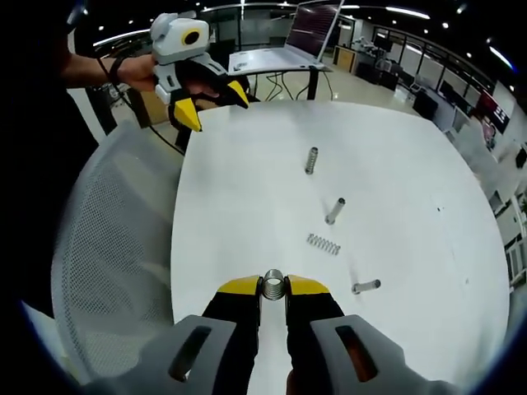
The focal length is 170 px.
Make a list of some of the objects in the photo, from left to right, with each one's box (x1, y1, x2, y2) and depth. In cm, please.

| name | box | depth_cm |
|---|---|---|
| metal pin | [305, 147, 318, 174] | 28.4 |
| metal pin | [325, 198, 345, 225] | 26.0 |
| metal pin | [352, 279, 381, 295] | 19.9 |

